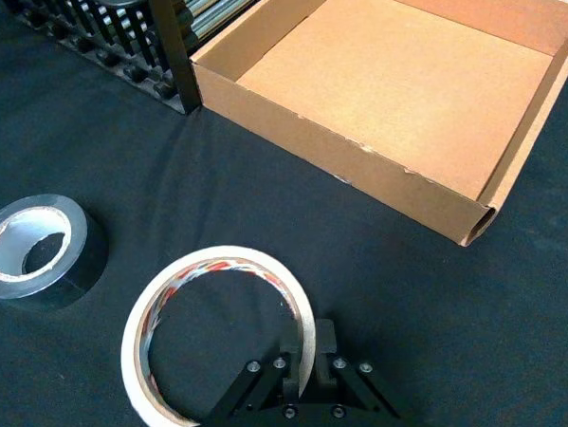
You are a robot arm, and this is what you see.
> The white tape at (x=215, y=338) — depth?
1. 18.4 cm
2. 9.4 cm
1
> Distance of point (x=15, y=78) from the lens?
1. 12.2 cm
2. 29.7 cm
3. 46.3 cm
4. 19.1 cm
2
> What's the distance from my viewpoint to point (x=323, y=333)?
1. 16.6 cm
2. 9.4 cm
1
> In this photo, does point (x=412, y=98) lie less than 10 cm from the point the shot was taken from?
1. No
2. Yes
1
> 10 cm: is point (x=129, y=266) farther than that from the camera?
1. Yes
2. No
1
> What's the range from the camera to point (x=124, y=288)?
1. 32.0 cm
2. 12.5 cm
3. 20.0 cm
3
